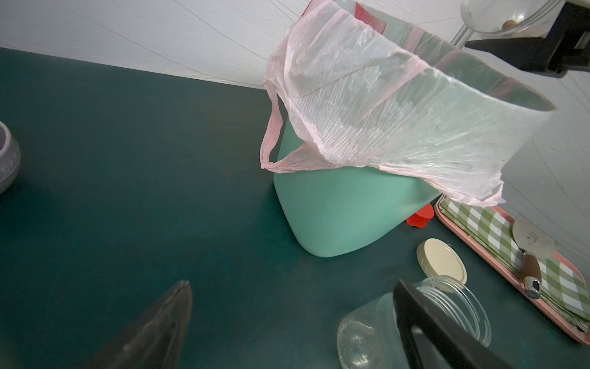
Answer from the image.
**How far is the jar @ (x=367, y=339) in front of your fingers, counting only the gripper's forward direction? Report lengths in cm.**
8.4 centimetres

**lateral/vertical alignment correction for the jar @ (x=367, y=339)
Report lengths in cm.**
Right 9.6 centimetres and down 19.8 centimetres

